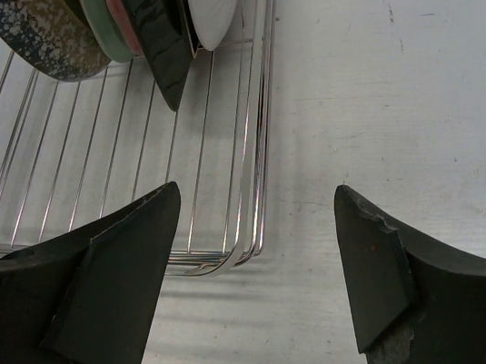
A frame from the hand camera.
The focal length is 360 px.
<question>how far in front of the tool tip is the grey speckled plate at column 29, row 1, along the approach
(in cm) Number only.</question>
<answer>12.4</answer>
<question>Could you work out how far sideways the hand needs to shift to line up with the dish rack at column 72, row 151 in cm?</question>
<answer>left: 20.5</answer>
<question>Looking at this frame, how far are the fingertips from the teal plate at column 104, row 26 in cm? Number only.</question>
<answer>19.5</answer>
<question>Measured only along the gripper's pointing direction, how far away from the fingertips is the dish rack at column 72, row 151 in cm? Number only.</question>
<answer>15.5</answer>
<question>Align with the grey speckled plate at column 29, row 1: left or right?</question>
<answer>left</answer>
